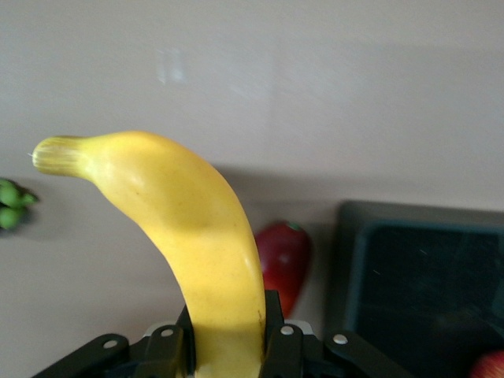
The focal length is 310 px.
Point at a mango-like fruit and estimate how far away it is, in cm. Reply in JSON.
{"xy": [283, 252], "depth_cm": 25.2}
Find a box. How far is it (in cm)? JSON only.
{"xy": [425, 276], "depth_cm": 30.4}
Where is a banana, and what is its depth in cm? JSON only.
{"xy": [197, 228], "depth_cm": 11.5}
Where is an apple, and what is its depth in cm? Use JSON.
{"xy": [492, 366], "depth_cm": 28.8}
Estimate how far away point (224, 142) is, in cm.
28.5
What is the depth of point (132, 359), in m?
0.108
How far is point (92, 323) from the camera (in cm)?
32.5
